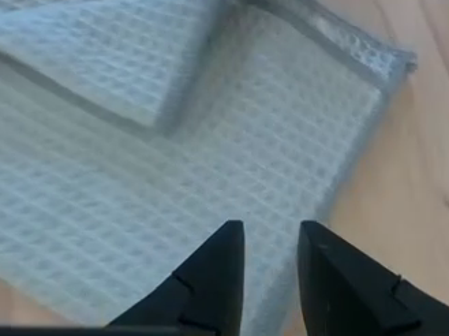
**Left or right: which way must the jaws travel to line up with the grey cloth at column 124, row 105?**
Left.

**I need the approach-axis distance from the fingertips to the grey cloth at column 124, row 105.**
107mm.

